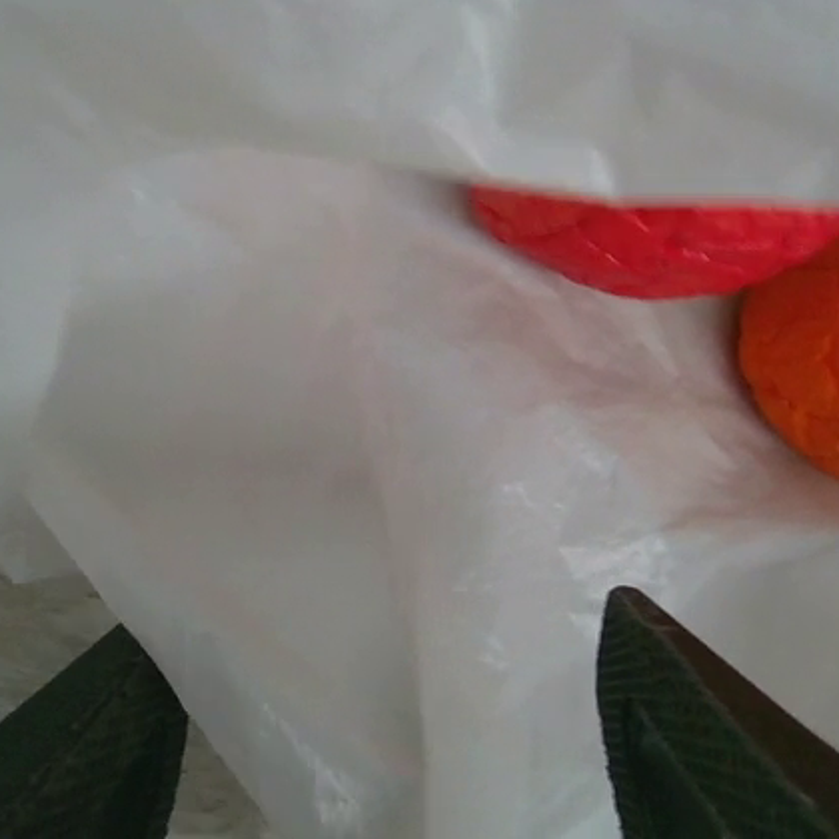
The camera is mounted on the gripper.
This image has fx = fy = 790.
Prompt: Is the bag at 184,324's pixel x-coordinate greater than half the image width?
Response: No

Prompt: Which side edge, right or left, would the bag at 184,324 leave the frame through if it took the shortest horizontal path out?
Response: Left

